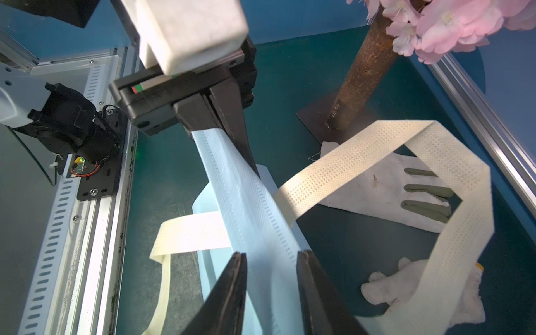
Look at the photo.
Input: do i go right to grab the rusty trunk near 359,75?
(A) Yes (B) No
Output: (A)
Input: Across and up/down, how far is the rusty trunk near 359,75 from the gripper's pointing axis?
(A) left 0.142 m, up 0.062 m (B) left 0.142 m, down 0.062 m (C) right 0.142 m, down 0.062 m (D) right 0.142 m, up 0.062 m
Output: (D)
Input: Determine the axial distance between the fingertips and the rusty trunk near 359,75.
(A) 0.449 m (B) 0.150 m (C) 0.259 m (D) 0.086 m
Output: (C)
